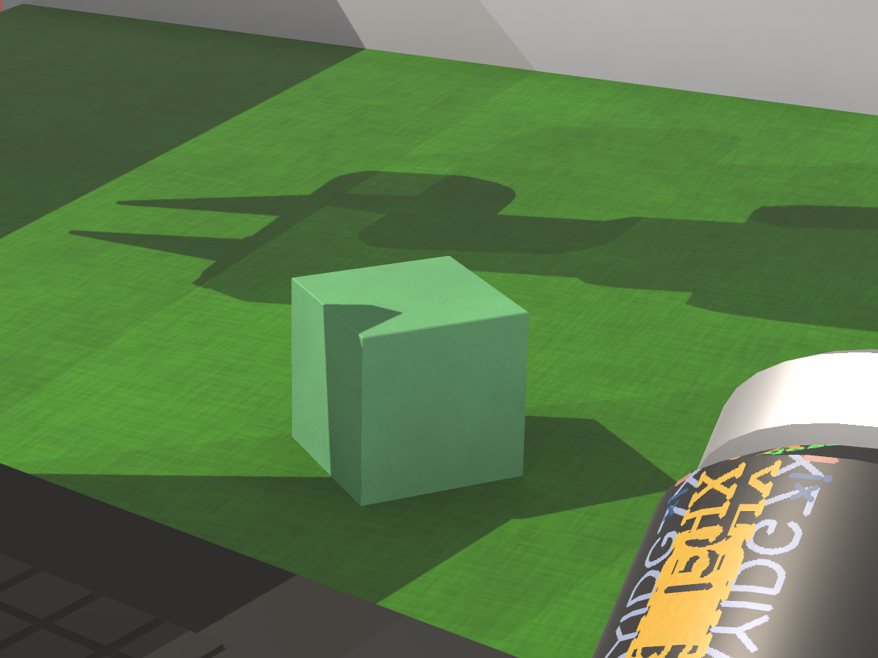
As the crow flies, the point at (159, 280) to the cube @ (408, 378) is 18.1 cm.
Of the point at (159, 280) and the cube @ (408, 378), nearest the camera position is the cube @ (408, 378).
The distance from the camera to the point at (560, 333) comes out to 68.4 cm.
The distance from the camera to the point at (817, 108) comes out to 92.9 cm.
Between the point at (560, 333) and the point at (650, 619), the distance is 41.3 cm.
